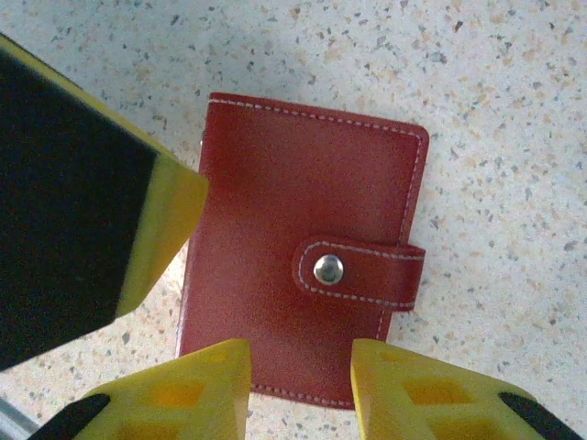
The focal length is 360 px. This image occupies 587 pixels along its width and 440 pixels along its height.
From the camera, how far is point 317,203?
0.12 metres

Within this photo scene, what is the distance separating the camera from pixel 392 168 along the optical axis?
0.387ft

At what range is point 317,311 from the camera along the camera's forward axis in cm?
12.5

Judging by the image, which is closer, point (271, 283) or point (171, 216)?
point (171, 216)

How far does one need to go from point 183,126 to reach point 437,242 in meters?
0.11

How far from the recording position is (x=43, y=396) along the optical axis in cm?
16.5

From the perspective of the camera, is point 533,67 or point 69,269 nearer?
point 69,269

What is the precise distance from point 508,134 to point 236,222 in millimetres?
99

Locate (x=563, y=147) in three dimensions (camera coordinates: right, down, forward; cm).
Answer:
(9.1, -2.6, 12.1)

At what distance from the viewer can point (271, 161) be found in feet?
0.40

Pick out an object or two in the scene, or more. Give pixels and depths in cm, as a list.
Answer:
- pale stud (329, 269): 11.8 cm

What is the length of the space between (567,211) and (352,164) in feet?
0.25

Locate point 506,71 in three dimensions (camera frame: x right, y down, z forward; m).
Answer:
(0.072, -0.052, 0.121)

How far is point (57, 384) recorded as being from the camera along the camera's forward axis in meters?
0.16

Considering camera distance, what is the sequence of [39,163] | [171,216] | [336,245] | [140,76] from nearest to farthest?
[39,163] → [171,216] → [336,245] → [140,76]

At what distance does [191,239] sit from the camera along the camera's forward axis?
131 millimetres

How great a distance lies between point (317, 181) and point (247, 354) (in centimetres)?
5.9

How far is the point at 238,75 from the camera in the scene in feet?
0.45
